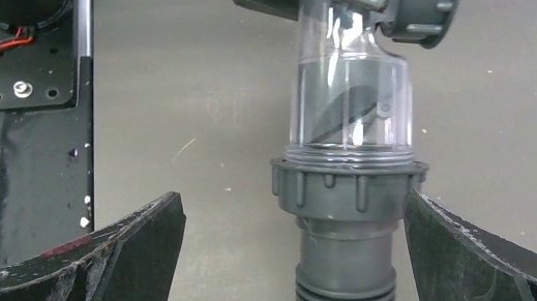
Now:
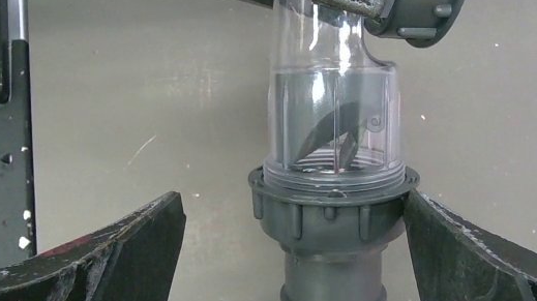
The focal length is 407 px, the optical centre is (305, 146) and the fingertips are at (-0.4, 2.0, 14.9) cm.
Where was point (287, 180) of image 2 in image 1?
[302, 156]
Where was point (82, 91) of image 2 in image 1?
[135, 100]
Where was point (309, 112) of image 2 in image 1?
[323, 94]
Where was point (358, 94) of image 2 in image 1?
[367, 78]
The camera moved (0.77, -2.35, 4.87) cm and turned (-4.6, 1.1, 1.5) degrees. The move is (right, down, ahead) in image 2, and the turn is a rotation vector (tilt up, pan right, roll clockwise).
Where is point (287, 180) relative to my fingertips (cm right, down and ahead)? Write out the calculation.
In image 1: (302, 156)
Lens distortion: small
With the camera's turn undone = (302, 156) rotated by (4.6, -1.1, -1.5) degrees = (294, 123)
Shift in y = 123 - 180 = -57 px
Pixels from centre = 123 - 146 = -23 px
Depth = (focal length × move down - pixels from centre × move ahead) / shift = (407 × (-2.35) - (-23) × 4.87) / (-57) = (-956.45 - (-112.01)) / (-57) = -844.44 / (-57) = 14.8 cm
Right of the camera = (x - centre x) × depth / focal length = (287 - 305) × 14.8 / 407 = -0.7 cm
Down from the camera = (y - centre y) × depth / focal length = (180 - 146) × 14.8 / 407 = 1.2 cm
Offset = (right, down, depth) - fingertips = (-0.7, 1.2, 14.8) - (-0.4, 2.0, 14.9) = (-0.3, -0.8, -0.1) cm
Would closing now pinch that exact spot? maybe
